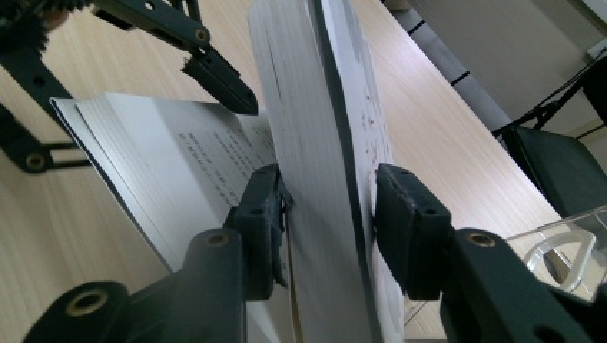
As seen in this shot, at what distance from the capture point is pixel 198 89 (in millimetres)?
295

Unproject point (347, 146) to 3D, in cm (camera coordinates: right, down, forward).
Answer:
(1.1, -0.6, 8.1)

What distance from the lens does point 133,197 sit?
4.94 inches

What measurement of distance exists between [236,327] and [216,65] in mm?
138

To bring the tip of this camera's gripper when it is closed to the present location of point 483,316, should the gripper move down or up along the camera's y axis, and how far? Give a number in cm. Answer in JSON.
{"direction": "down", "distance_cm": 1.8}

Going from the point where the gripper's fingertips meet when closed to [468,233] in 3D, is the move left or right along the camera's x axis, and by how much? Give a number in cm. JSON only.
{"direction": "right", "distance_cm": 2.8}

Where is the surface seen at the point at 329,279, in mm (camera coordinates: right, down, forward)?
(8, 32, 90)

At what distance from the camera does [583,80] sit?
858 millimetres

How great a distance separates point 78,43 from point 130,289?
21.6 centimetres

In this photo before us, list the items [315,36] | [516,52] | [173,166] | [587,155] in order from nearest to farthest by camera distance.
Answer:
[315,36], [173,166], [587,155], [516,52]

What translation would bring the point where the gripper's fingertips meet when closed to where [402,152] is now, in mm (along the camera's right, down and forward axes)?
(108, -29, 252)

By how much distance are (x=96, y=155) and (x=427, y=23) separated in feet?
5.636

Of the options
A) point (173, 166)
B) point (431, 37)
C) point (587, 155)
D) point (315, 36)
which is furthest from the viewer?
point (431, 37)

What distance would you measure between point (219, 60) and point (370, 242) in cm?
11.7

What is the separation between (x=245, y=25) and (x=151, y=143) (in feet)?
0.887

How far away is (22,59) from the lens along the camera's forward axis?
112 mm

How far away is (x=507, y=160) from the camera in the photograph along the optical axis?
445 millimetres

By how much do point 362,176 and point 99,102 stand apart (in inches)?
4.44

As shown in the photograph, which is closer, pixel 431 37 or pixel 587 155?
pixel 587 155

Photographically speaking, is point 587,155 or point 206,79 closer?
point 206,79

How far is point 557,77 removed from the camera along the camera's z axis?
1.180 metres

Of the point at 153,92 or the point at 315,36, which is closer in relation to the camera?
the point at 315,36

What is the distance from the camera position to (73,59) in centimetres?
25.9

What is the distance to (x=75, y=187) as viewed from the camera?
0.216m

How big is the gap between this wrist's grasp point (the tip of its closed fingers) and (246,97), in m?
0.084

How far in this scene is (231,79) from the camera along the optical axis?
0.529 feet

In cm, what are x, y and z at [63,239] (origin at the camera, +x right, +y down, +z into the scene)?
(-15.4, 4.4, 19.9)
